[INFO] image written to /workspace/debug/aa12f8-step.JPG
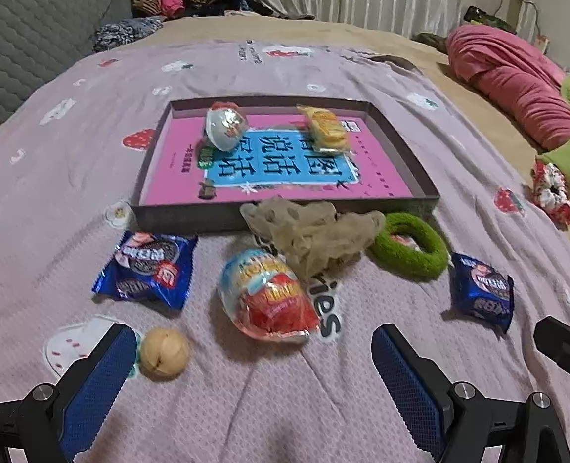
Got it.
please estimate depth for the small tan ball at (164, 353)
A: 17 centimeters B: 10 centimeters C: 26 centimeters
A
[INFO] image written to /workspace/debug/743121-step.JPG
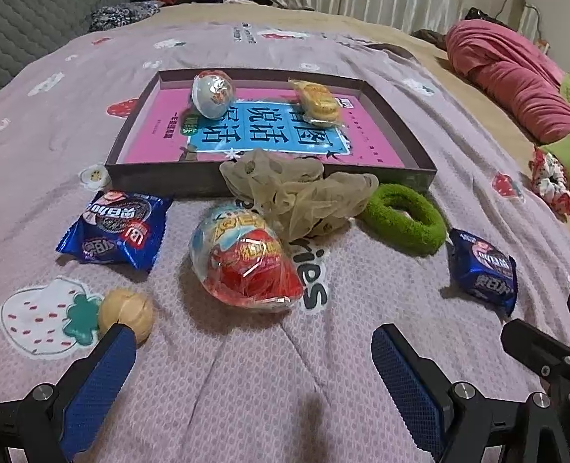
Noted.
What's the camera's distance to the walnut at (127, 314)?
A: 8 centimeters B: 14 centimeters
B
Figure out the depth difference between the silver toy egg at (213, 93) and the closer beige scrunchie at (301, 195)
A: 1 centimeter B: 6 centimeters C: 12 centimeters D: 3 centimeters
C
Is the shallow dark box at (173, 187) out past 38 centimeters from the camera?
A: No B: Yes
A
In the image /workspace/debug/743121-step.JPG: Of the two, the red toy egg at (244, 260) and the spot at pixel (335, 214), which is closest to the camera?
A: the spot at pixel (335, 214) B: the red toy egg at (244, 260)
B
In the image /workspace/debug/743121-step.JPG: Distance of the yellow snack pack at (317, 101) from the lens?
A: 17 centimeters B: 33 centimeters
B
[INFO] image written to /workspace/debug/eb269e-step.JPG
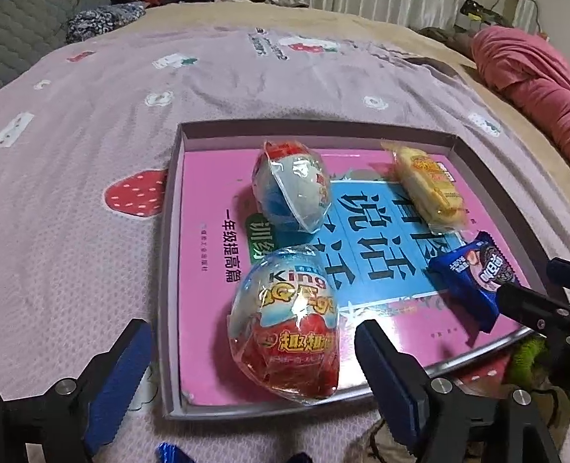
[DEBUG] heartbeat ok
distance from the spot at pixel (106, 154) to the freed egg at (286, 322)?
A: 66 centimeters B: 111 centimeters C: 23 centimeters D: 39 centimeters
C
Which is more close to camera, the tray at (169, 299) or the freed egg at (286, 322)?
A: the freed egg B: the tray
A
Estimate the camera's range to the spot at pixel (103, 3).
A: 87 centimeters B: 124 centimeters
A
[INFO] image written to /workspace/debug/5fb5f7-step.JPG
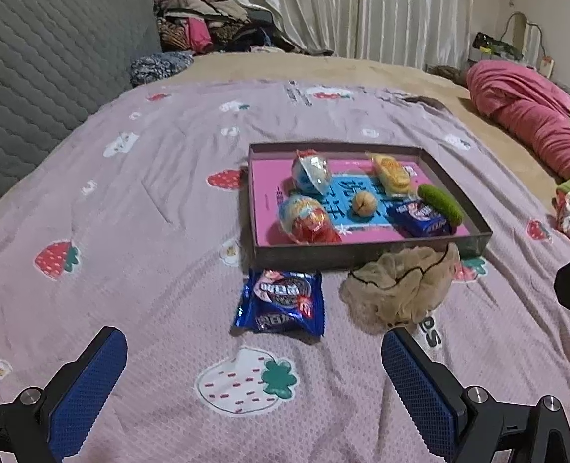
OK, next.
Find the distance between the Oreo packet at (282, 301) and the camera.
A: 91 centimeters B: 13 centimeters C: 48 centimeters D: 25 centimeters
D
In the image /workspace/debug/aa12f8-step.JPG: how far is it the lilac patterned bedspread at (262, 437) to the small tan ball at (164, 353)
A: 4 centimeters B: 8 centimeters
B
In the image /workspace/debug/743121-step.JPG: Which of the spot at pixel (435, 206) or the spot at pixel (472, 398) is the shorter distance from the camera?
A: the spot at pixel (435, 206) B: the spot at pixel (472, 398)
B
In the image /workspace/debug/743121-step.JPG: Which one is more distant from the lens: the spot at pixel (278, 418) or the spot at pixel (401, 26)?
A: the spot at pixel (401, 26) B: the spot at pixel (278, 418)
A
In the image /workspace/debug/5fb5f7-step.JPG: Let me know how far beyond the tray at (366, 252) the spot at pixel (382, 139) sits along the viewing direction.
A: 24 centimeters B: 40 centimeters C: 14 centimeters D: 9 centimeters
A
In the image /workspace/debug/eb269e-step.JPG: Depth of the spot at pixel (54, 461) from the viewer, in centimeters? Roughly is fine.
4 centimeters
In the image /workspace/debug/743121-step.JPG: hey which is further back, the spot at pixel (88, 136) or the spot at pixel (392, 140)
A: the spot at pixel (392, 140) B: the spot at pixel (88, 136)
A
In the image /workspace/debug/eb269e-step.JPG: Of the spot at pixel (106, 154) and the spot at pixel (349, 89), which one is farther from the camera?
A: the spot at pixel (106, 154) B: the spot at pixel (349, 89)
B
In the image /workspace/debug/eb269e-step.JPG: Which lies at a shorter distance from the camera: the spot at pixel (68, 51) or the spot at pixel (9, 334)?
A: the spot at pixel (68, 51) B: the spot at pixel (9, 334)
B
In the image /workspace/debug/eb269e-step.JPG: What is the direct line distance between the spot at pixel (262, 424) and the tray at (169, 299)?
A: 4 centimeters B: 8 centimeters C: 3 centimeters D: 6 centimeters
B
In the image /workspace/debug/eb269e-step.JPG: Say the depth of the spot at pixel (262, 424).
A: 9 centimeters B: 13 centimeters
B
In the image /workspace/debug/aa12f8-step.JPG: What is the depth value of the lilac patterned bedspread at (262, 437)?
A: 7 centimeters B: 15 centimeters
B
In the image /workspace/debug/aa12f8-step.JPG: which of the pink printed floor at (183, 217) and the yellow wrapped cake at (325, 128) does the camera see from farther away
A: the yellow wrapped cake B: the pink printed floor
A
